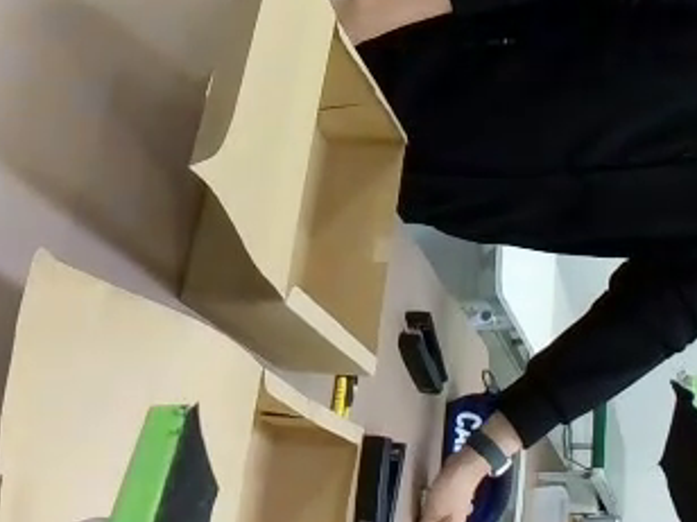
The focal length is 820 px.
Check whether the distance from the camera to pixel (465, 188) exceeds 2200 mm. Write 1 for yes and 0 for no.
0
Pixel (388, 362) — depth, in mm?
967
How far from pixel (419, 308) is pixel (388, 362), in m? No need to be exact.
0.13
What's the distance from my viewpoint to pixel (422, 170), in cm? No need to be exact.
98
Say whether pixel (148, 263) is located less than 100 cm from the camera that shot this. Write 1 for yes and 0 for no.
1
